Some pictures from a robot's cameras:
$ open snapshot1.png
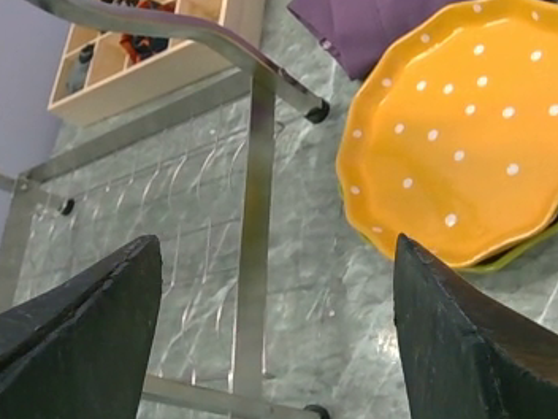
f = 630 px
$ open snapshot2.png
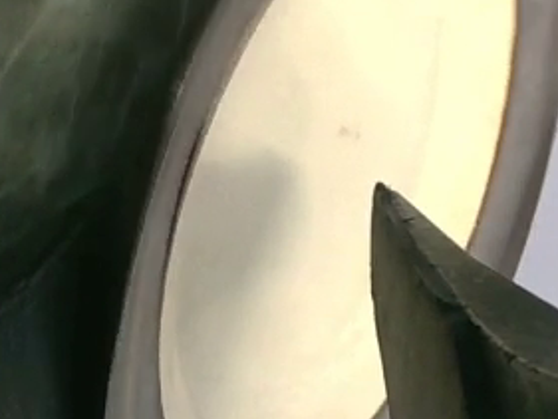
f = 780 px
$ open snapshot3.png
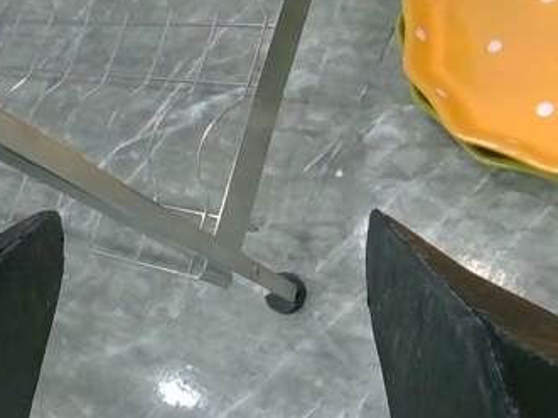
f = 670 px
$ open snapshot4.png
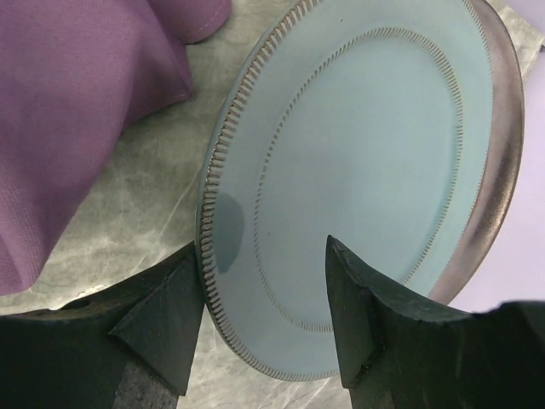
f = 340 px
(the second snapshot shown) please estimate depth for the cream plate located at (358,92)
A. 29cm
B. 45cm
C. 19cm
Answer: C. 19cm
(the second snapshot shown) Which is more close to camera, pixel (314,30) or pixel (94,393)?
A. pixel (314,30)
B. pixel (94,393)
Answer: B. pixel (94,393)
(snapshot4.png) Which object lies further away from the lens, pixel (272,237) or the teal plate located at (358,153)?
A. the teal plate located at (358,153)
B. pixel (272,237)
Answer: A. the teal plate located at (358,153)
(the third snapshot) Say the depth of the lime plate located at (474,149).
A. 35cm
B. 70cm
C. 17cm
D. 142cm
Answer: A. 35cm
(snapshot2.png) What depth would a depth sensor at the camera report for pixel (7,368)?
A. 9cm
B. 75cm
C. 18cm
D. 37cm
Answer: A. 9cm
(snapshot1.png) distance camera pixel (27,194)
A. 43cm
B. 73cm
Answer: B. 73cm
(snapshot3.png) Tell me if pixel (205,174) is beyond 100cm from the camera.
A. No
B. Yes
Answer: A. No
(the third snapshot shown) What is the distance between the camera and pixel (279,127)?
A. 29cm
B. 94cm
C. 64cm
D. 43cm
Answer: D. 43cm
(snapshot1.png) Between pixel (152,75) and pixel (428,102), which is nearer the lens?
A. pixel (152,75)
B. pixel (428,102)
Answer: B. pixel (428,102)
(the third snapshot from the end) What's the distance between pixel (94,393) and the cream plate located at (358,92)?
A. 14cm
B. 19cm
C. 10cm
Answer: C. 10cm
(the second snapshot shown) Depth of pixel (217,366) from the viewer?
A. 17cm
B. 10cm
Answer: A. 17cm
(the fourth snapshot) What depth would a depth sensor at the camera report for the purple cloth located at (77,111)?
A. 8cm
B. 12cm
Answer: A. 8cm
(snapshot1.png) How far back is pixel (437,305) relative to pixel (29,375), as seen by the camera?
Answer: 2cm
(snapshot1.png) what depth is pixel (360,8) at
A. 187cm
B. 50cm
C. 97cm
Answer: B. 50cm
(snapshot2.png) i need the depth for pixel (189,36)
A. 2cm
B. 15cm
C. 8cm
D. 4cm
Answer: B. 15cm
